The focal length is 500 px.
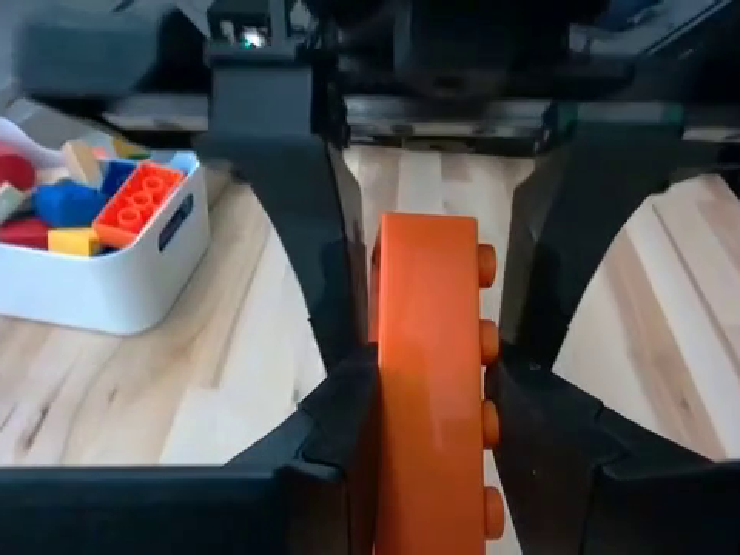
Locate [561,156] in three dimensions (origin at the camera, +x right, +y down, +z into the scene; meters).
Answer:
(0.039, -0.025, 0.101)

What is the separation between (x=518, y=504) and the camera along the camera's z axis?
83mm

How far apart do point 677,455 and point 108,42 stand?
0.117 metres

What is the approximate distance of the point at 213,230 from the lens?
44.8 cm

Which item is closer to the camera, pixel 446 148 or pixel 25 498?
pixel 25 498

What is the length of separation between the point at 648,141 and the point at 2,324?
1.380 feet

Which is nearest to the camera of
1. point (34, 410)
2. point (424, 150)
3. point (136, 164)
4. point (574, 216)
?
point (574, 216)

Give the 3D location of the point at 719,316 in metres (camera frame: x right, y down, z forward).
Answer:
(0.286, 0.032, 0.396)

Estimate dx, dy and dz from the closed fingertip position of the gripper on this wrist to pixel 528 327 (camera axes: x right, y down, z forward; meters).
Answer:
(0.023, -0.009, 0.004)

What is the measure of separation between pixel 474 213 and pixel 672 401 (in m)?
0.234

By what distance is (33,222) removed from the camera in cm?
36.6

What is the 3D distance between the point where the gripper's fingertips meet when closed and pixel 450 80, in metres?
0.063

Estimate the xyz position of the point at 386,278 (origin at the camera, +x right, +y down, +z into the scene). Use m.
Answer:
(0.003, 0.000, 0.102)

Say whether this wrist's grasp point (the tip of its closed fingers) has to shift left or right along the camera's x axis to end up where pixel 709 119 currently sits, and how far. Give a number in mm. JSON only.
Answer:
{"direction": "right", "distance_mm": 57}

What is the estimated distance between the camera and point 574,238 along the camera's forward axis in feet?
0.350

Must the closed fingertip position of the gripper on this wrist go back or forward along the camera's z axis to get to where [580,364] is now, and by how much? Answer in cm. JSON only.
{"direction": "forward", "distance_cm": 24.9}

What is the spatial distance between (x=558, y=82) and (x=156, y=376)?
1.030 feet

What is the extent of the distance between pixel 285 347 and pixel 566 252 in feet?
0.909

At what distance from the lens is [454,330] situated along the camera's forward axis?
9.9 cm

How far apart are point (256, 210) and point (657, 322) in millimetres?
359

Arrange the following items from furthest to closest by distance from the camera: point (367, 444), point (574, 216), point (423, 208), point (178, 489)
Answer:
point (423, 208) → point (574, 216) → point (367, 444) → point (178, 489)

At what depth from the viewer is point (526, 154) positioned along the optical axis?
55.5 centimetres

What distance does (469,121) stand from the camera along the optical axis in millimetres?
120

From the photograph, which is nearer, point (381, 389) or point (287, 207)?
point (381, 389)

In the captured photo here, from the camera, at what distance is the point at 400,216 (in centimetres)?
10.4

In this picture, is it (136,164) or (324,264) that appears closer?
(324,264)

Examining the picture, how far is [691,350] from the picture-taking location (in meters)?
0.370
